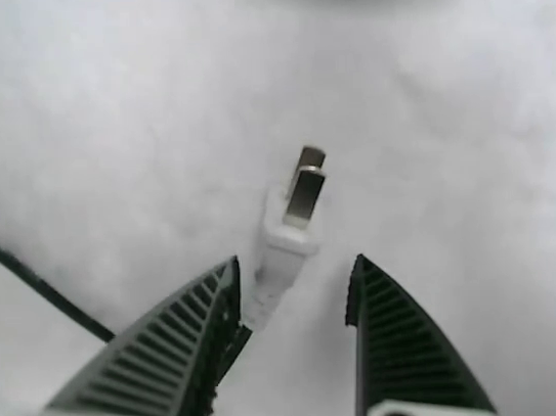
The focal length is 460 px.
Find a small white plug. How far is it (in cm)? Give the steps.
Location: (291, 235)
Edge pixels: (261, 234), (318, 246)
Apparent size = √((318 − 261)² + (246 − 234)²) = 58 px
True size ≈ 1.6 cm
Distance from the camera = focal length × true size ÷ apparent size = 460 × 1.6 ÷ 58 = 12.7 cm
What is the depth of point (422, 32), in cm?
11.6
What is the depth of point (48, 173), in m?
0.133
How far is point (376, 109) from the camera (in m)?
0.124
